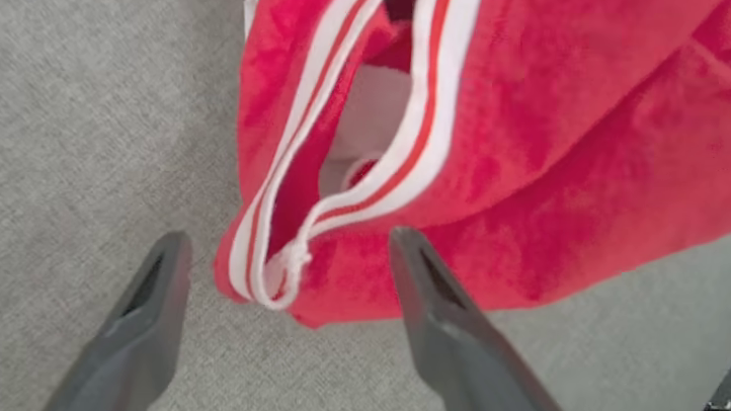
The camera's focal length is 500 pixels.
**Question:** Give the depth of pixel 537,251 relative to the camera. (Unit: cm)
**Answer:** The camera is 13.0 cm from pixel 537,251.

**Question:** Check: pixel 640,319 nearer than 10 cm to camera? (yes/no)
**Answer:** no

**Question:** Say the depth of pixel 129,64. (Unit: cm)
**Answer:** Somewhere near 14.9 cm.

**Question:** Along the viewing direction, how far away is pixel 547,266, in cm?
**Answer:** That's 13.0 cm.

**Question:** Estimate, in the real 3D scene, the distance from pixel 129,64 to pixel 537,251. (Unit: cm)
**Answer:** Approximately 13.1 cm.

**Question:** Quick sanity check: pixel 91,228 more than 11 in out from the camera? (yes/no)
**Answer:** no

